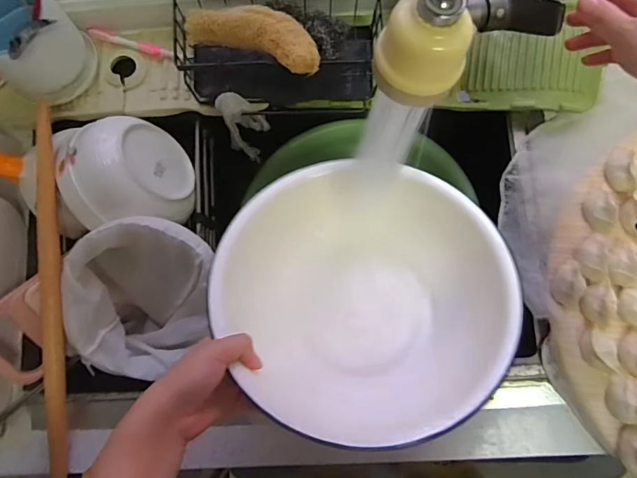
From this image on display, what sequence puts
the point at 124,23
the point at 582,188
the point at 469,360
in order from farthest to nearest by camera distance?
the point at 124,23, the point at 582,188, the point at 469,360

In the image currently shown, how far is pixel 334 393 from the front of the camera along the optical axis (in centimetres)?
48.4

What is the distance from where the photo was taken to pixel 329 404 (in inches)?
18.92

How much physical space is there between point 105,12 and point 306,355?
1.754 ft

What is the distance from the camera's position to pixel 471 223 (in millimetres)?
433

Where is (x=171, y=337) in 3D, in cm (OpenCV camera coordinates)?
(-17.8, 12.0, 52.9)

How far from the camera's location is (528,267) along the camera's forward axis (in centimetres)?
51.9

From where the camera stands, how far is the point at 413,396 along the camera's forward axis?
481 mm

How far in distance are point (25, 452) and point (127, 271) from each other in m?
0.253

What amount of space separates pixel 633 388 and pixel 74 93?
0.744m

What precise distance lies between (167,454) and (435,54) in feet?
1.093

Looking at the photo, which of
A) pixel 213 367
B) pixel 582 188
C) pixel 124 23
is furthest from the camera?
pixel 124 23

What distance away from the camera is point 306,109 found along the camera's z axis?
1.865 ft

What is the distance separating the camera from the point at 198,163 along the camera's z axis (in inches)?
23.22

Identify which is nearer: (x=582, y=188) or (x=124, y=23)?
(x=582, y=188)

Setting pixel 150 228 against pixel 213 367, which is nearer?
pixel 213 367

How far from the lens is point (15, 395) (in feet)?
1.734

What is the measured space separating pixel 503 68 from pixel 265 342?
43.5 centimetres

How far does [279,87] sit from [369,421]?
421 mm

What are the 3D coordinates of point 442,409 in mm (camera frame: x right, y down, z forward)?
(133, 183, 470)

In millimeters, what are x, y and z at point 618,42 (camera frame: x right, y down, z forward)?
(225, -147, 328)

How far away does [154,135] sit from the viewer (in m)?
0.554

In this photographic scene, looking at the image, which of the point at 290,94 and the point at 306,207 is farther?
the point at 290,94
